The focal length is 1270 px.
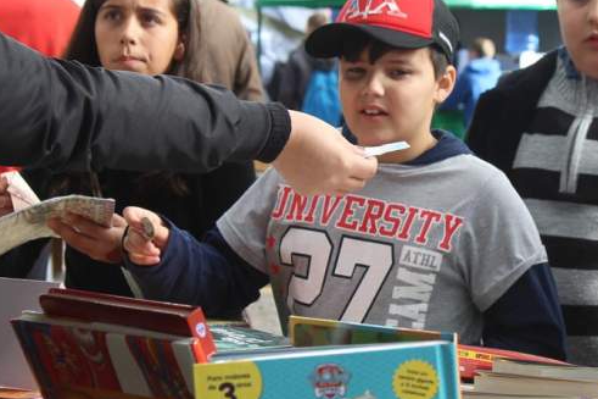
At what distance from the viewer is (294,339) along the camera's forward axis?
1.54m

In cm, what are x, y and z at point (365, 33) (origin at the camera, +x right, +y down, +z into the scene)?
(13, -32, 246)

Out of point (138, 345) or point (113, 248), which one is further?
point (113, 248)

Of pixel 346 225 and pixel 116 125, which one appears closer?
pixel 116 125

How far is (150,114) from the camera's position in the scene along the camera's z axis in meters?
1.59

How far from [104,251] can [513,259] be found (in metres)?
0.73

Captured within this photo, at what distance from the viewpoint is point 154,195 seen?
2809mm

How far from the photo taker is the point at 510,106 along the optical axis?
293cm

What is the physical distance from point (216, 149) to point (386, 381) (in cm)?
52

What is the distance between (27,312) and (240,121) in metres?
0.37

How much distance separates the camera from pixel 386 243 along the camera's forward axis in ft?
7.69

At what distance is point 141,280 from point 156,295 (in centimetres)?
5

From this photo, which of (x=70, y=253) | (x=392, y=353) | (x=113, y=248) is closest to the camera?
(x=392, y=353)

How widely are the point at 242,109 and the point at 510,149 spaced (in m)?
1.31

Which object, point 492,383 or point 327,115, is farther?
point 327,115

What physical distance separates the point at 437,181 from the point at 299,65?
925 centimetres

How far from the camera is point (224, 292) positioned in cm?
246

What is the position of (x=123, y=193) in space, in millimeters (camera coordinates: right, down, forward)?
(-383, -13, 2811)

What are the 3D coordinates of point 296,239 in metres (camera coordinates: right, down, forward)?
(0.00, 0.08, 2.42)

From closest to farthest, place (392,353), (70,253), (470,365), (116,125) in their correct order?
(392,353)
(116,125)
(470,365)
(70,253)

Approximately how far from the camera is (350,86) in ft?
8.32

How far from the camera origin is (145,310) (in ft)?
4.58

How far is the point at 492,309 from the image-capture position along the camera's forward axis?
2.31 m
